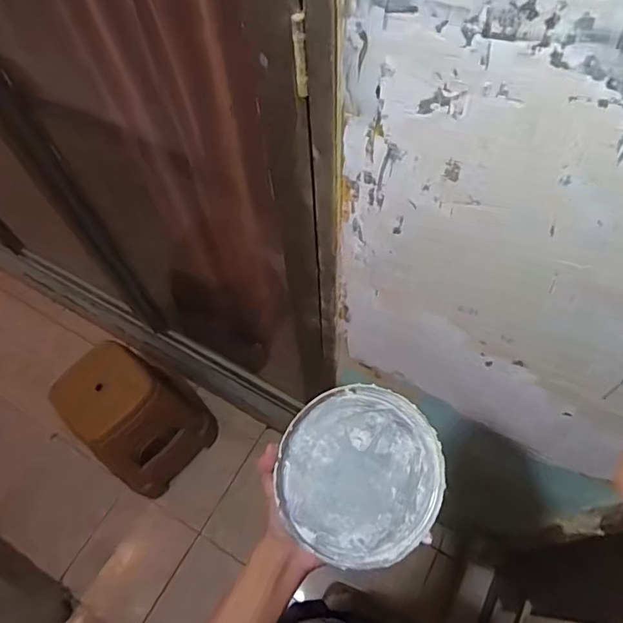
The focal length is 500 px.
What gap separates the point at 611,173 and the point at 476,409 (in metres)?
0.561

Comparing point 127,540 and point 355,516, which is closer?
point 355,516

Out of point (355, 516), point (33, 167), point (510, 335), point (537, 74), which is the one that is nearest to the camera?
point (537, 74)

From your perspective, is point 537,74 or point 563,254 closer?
point 537,74

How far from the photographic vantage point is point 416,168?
20.30 inches

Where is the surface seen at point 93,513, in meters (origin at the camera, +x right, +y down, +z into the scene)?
(-0.803, 0.741, 1.822)

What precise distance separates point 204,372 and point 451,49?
5.475 ft

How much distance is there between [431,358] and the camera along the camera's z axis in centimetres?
85.3

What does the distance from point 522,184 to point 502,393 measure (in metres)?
0.490

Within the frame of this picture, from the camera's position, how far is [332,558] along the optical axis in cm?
42.6

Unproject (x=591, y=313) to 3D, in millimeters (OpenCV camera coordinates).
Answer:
(310, 3, 550)

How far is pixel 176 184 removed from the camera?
4.694 ft

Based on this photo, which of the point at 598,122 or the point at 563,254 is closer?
the point at 598,122

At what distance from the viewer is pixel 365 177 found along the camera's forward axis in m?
0.566

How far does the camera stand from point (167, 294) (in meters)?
1.770

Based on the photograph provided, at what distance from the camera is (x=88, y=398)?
4.712 ft

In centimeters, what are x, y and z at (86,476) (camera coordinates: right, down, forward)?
(-86.5, 63.2, 190.2)

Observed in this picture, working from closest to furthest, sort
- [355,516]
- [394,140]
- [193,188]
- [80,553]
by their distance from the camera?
[355,516]
[394,140]
[193,188]
[80,553]

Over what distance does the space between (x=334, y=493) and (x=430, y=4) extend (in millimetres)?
406

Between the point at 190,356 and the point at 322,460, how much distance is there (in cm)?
150.8

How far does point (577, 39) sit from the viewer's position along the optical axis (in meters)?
0.342

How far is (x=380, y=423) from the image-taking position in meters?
0.457

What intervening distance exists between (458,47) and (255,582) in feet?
1.597
